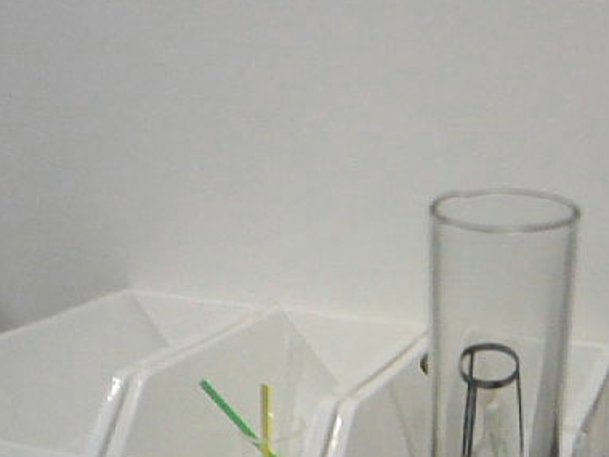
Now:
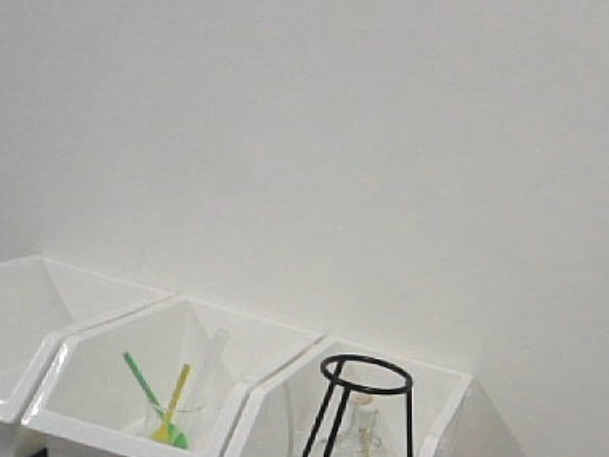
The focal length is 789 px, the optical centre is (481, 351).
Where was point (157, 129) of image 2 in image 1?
[216, 124]
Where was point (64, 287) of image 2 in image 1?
[160, 320]
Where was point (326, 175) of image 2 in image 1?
[403, 135]
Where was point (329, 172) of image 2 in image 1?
[406, 130]
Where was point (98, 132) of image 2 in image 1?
[159, 142]
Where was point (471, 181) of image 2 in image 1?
[577, 102]
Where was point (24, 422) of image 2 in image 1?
out of view
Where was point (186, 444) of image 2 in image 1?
out of view
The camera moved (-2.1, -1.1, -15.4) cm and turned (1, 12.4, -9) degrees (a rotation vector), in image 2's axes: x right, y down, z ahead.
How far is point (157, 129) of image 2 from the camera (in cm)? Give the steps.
Match in image 1: (216, 124)
Lens distortion: small
Without the rotation = (216, 124) rotated by (-1, -12.4, 9) degrees = (54, 61)
Disparity in x = 54 - 157 = -103 px
Pixels from centre = 54 - 481 = -427 px
Depth = (focal length * move right - pixels from centre * move ahead) / disparity = (789 * (-2.1) - (-427) * (-15.4)) / (-103) = (-1656.9 - 6575.8) / (-103) = -8232.7 / (-103) = 79.9 cm
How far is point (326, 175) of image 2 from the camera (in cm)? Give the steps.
Match in image 1: (403, 135)
Lens distortion: small
Without the rotation = (403, 135) rotated by (-1, -12.4, 9) degrees = (261, 118)
Disparity in x = 261 - 326 = -65 px
Pixels from centre = 261 - 481 = -220 px
Depth = (focal length * move right - pixels from centre * move ahead) / disparity = (789 * (-2.1) - (-220) * (-15.4)) / (-65) = (-1656.9 - 3388) / (-65) = -5044.9 / (-65) = 77.6 cm
